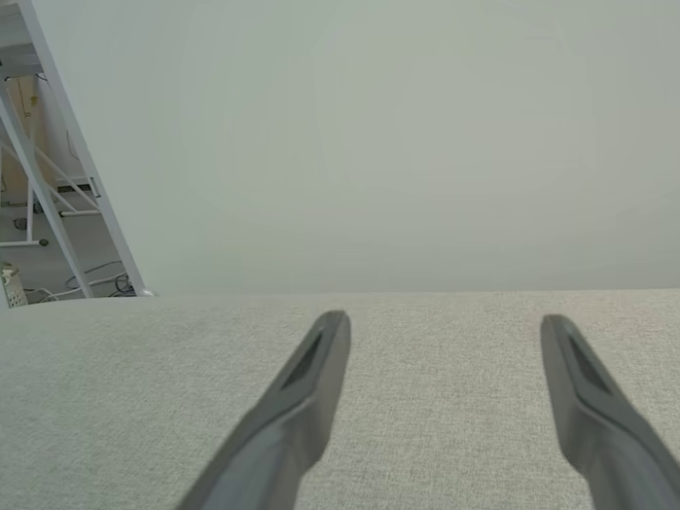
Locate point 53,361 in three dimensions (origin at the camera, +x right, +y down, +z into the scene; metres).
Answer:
(-0.262, 0.099, 0.481)

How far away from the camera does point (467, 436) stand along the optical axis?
279 mm

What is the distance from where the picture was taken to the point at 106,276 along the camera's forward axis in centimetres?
190.2

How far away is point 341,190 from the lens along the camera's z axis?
0.738 metres

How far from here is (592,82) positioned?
555 millimetres

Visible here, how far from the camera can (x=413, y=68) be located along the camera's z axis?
0.628 metres

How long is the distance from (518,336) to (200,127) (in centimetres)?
59.9

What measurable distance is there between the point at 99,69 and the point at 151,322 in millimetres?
476

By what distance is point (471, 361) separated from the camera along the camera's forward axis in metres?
0.349

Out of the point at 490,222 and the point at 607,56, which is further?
the point at 490,222

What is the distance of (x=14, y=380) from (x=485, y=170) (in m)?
0.568

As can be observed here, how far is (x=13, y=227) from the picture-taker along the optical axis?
2759 millimetres

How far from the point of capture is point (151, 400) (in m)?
0.384

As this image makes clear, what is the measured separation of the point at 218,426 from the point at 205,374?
0.073 metres

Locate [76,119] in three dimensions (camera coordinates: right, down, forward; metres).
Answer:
(-0.419, -0.217, 0.857)

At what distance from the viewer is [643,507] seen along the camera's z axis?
0.185 feet

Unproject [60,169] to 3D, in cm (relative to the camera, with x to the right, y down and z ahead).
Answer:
(-160.1, -48.7, 308.7)

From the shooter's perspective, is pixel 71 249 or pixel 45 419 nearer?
pixel 45 419

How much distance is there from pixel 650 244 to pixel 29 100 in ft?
10.118

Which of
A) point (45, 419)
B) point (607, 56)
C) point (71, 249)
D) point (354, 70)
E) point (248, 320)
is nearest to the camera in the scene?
point (45, 419)

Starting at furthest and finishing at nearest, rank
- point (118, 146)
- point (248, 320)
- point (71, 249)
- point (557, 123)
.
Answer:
point (71, 249) > point (118, 146) > point (557, 123) > point (248, 320)

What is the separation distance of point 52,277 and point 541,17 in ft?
6.467

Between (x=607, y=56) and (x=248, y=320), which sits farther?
(x=607, y=56)
